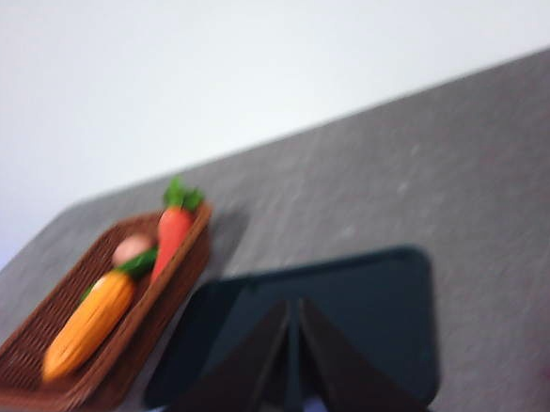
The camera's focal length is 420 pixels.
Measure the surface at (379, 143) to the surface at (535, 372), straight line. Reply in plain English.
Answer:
It comes to 39.5 cm.
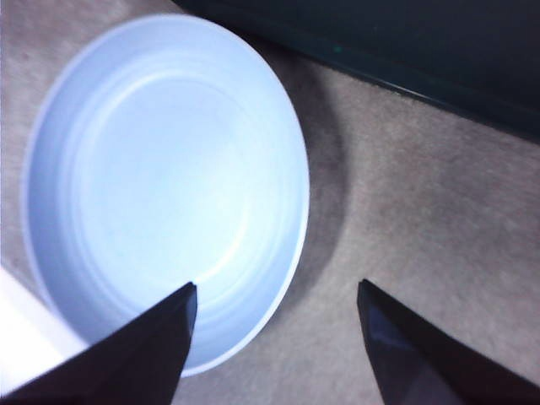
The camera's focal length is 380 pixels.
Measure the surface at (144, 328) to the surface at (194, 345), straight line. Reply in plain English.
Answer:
It comes to 13.5 cm.
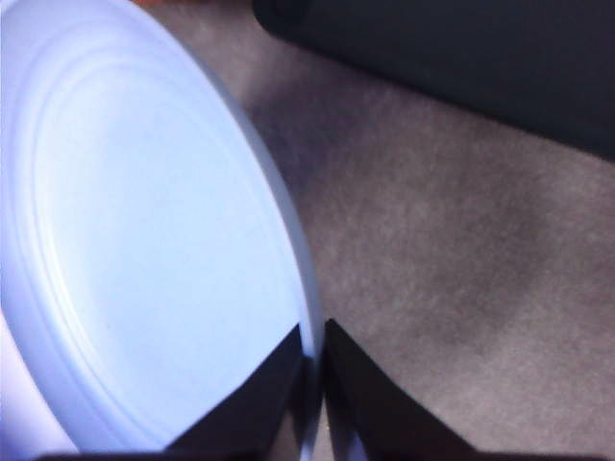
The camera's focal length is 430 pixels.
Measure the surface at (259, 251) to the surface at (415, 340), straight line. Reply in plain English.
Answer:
It comes to 13.2 cm.
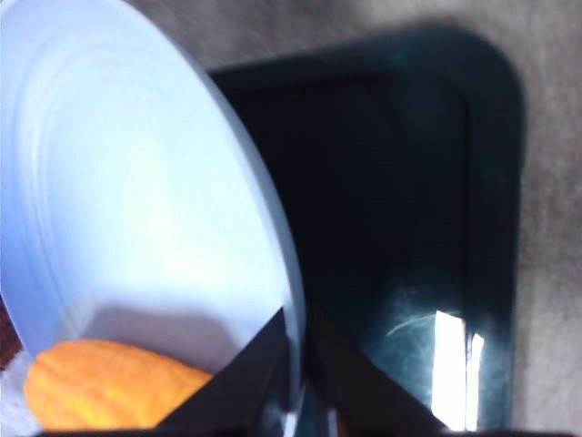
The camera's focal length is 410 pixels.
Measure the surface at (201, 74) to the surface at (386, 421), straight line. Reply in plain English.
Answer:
It comes to 8.5 cm.
